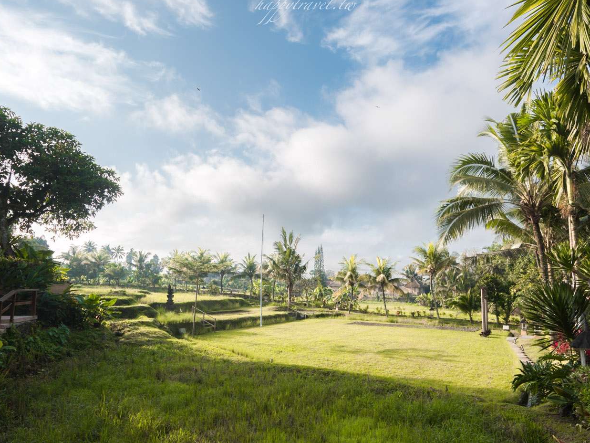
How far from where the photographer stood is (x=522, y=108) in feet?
15.9

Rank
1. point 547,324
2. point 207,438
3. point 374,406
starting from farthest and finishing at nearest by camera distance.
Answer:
point 547,324, point 374,406, point 207,438

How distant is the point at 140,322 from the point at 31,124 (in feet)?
50.7

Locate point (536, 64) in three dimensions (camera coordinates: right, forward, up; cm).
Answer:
(275, 413, 174)

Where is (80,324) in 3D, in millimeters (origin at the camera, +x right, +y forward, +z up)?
(-6459, 10578, -3210)

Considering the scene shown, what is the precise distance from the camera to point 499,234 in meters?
11.6

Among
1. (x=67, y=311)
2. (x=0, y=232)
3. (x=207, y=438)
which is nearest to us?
(x=207, y=438)

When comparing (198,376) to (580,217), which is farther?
(580,217)

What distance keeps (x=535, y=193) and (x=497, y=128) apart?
2.14 metres

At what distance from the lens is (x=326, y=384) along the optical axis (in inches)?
268

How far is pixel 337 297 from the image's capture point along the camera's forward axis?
34803mm

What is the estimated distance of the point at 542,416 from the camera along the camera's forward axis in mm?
4534

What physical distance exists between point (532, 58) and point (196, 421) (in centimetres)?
617

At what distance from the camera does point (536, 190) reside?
346 inches

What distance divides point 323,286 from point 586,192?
40544mm

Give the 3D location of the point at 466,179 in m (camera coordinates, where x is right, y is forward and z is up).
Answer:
(4.79, 9.78, 1.07)

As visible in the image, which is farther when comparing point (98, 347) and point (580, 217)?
point (580, 217)

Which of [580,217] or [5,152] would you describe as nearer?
[580,217]

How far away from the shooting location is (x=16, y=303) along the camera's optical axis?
25.2ft

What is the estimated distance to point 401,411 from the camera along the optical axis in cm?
500

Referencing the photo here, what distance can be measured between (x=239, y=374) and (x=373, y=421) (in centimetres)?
377

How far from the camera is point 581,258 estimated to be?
6.73m

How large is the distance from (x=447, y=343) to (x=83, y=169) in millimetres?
21716
